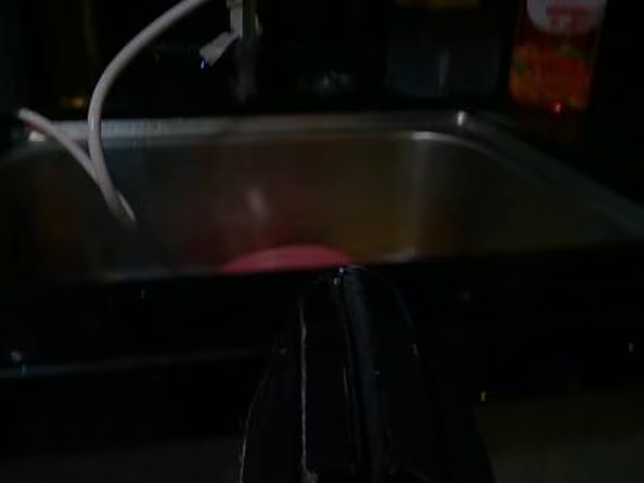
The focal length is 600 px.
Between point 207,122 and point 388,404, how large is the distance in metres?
0.653

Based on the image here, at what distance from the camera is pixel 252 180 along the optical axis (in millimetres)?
706

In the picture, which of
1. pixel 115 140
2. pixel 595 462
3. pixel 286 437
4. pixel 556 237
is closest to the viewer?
pixel 286 437

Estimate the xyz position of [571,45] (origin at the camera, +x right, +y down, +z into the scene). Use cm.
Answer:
(27.0, -21.3, 64.9)

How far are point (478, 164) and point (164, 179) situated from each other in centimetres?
35.3

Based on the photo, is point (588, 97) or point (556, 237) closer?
point (556, 237)

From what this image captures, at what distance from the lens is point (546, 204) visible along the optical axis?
1.844 feet

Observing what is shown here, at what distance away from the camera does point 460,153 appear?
688 mm

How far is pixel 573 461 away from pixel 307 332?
344 millimetres

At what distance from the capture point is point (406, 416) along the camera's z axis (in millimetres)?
73

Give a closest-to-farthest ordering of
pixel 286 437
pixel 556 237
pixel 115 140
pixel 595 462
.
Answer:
pixel 286 437, pixel 595 462, pixel 556 237, pixel 115 140

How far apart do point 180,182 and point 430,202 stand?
0.970ft

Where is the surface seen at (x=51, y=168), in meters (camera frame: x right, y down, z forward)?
(-0.292, -0.079, 0.631)

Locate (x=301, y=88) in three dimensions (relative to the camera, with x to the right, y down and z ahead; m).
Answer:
(-0.027, -0.195, 0.753)

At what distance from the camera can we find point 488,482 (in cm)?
7.0

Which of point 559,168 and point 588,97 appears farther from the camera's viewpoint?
point 588,97

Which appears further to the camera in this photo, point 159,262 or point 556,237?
point 159,262

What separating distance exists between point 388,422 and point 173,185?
648 mm

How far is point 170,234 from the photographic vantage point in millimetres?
711

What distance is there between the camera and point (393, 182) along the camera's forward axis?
28.95 inches

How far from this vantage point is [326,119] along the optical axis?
71.5 cm

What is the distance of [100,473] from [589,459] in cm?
28.0

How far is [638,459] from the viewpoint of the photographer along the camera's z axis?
383 mm
